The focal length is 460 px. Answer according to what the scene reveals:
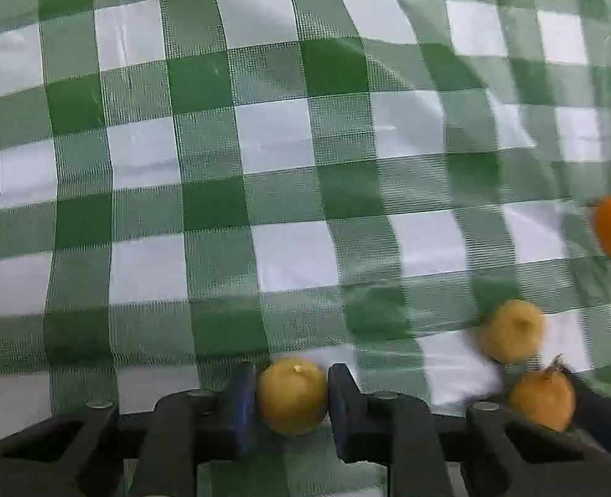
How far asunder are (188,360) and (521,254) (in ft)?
0.528

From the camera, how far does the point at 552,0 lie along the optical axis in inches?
8.65

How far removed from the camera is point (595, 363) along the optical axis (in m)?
0.191

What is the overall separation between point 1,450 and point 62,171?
163mm

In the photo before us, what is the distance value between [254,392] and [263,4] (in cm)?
16.4

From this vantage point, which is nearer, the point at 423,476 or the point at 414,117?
the point at 423,476

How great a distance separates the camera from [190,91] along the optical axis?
0.197 m

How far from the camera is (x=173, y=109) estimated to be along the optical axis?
19.9 centimetres

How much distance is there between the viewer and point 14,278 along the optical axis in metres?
0.175

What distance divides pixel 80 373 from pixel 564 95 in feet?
0.937

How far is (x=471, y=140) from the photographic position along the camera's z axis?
20.8cm

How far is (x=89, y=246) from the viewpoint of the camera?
186 mm

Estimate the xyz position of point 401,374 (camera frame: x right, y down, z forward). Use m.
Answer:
(0.039, 0.051, 0.178)

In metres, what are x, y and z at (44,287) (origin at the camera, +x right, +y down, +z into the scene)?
(-0.111, 0.016, 0.175)

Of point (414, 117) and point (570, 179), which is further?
point (570, 179)

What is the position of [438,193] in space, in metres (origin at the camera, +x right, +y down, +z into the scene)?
(0.063, -0.026, 0.211)

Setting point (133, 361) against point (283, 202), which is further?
point (283, 202)

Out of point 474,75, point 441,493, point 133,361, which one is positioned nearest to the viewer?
point 441,493

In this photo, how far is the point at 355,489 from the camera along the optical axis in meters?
0.154

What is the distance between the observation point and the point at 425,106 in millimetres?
204

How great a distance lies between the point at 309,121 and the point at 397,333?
0.332ft

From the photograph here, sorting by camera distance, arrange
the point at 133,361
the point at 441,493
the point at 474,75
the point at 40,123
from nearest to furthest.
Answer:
1. the point at 441,493
2. the point at 133,361
3. the point at 40,123
4. the point at 474,75

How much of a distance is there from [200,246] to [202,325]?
1.38 inches
